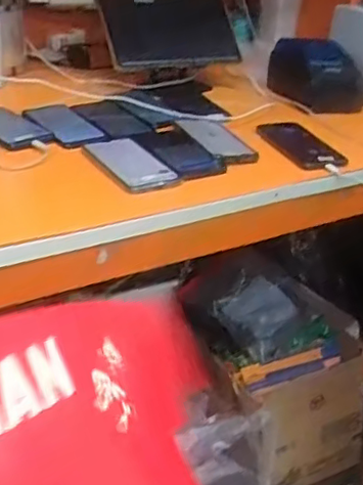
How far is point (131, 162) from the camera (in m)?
0.875
